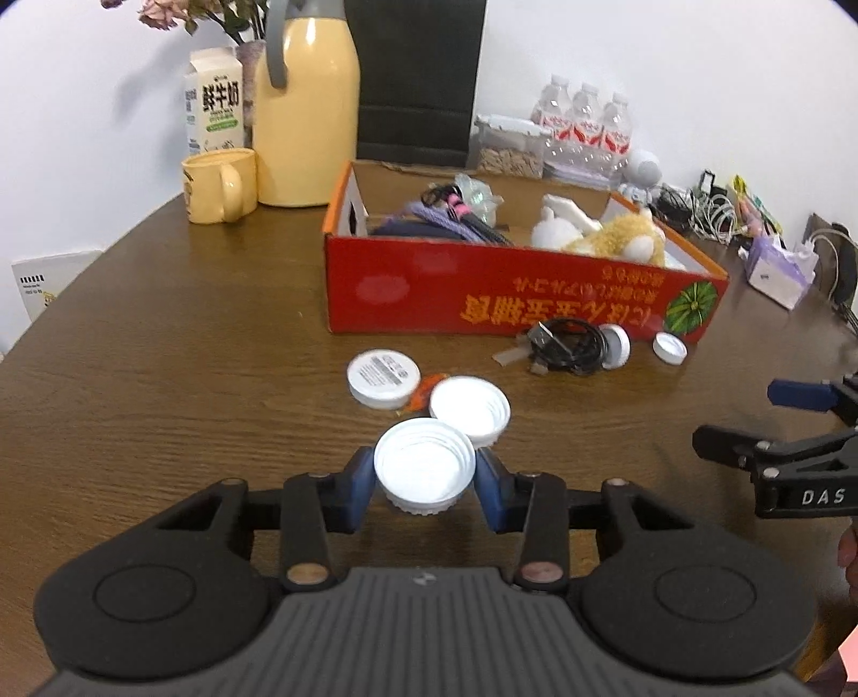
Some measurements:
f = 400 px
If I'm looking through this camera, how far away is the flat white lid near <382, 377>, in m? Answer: 0.222 m
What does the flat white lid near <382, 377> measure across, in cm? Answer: 4.1 cm
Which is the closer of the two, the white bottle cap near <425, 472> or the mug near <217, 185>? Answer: the white bottle cap
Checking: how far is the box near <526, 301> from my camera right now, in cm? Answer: 26.0 cm
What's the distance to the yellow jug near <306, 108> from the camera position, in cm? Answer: 38.6 cm
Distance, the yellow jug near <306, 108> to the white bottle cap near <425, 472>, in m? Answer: 0.438 m
